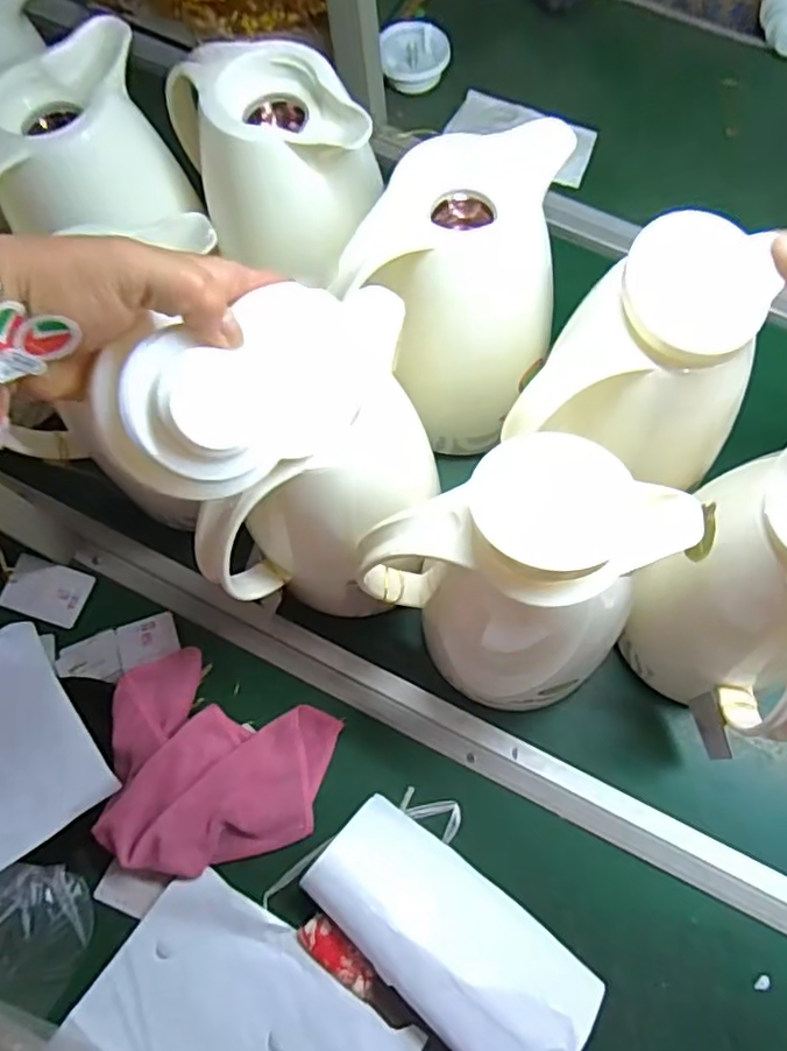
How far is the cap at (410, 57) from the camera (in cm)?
77.3
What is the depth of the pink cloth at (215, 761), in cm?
53.3
